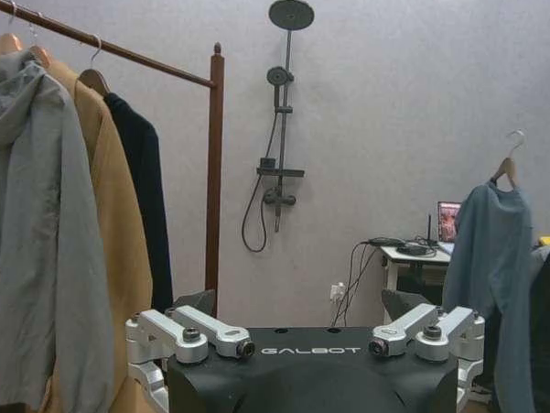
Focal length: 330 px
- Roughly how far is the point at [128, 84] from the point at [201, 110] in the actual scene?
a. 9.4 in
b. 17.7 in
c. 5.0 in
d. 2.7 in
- b
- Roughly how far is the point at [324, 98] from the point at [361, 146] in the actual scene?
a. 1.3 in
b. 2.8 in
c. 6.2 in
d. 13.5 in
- d
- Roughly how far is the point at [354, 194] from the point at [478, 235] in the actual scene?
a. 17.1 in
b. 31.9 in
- b
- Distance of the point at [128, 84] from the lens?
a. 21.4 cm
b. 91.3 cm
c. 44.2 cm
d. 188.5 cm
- d
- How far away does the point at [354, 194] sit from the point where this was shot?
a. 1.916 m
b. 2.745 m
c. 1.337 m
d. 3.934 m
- a
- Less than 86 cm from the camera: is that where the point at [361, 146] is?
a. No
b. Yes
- a
